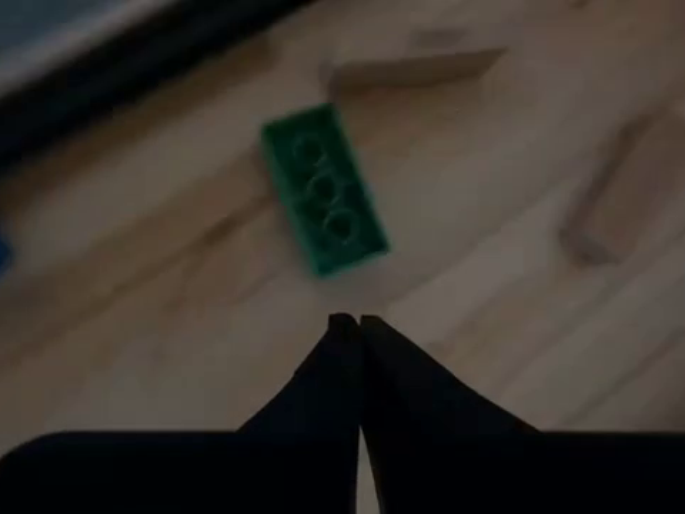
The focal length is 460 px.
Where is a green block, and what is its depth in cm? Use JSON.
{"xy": [326, 199], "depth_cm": 18.0}
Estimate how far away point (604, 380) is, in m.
0.210
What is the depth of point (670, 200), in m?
0.222
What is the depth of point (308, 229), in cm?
17.8
